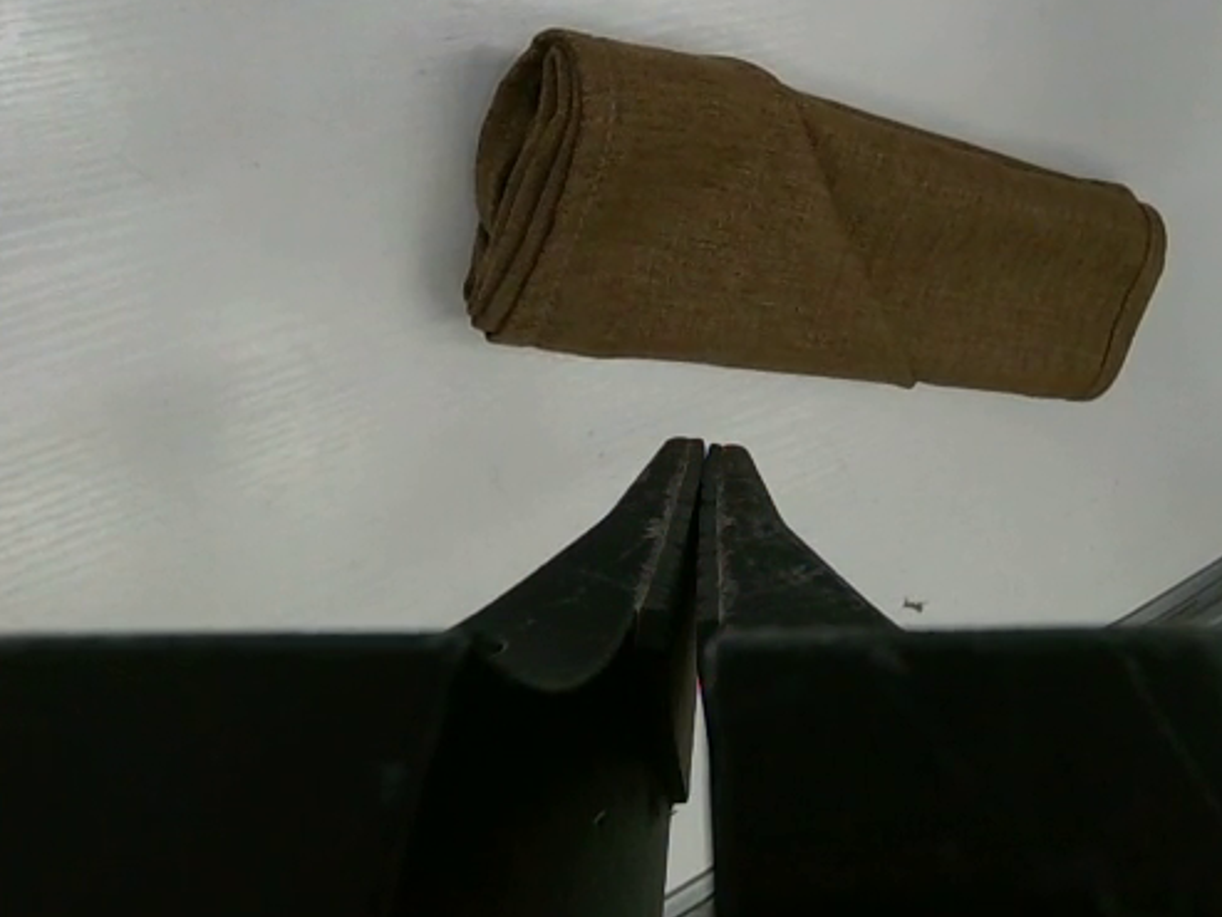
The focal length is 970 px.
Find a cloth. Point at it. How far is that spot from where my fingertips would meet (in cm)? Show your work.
Where the fingertips would meet: at (705, 456), depth ≈ 14.9 cm
Cloth: at (682, 211), depth ≈ 25.9 cm
Ahead = object depth - fingertip depth = 25.9 - 14.9 = 11.0 cm
Right of the fingertips ≈ -1.0 cm
Down from the fingertips ≈ -5.3 cm
Distance = √(ahead² + right² + down²) = √(11.0² + (-1.0)² + (-5.3)²) = 12.3 cm
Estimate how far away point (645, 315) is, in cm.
26.6
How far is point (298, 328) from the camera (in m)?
0.244
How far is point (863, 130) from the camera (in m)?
0.283
